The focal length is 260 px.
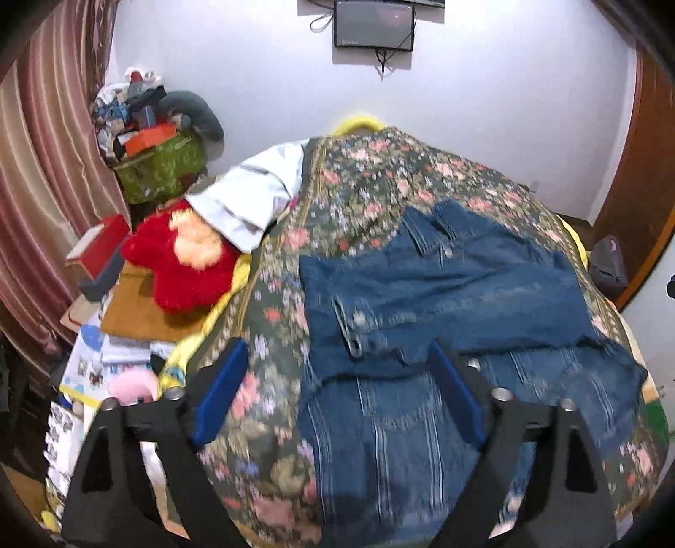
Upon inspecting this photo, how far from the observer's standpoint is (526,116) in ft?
3.598

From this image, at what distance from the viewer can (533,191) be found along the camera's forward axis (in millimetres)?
1469

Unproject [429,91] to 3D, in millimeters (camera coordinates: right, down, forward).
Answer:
(511, -1010, 1130)

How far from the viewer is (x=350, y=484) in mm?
203

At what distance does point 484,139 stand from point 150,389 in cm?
189.5

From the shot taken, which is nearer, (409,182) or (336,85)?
(409,182)

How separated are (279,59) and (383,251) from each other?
1.342 m

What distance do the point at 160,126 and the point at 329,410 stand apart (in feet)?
4.801

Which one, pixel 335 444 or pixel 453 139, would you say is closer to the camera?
pixel 335 444

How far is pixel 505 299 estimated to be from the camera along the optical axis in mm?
340

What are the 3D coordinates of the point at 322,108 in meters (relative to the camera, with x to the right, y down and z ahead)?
(-0.087, -0.930, 1.265)

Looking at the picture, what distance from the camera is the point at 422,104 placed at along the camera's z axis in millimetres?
1197

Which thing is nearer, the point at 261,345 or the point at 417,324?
the point at 261,345

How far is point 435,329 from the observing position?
338mm

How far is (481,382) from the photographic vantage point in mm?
77

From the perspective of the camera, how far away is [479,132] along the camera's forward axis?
125.7 cm

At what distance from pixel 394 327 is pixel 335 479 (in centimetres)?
21.0

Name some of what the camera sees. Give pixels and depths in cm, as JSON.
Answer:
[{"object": "floral bedspread", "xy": [359, 177], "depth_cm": 60.1}]
